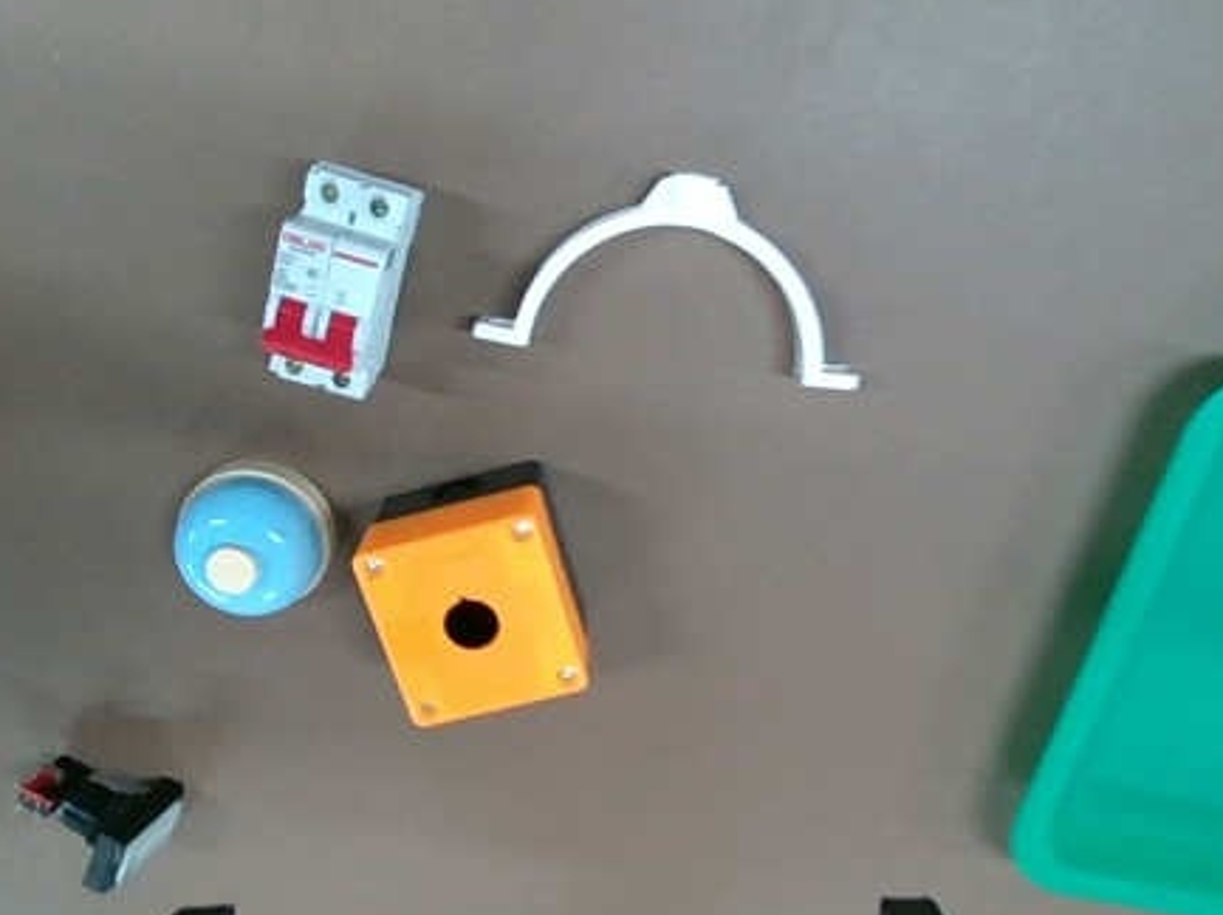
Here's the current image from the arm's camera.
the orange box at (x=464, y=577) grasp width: 7.6 centimetres
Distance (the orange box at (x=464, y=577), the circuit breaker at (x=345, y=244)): 12.7 centimetres
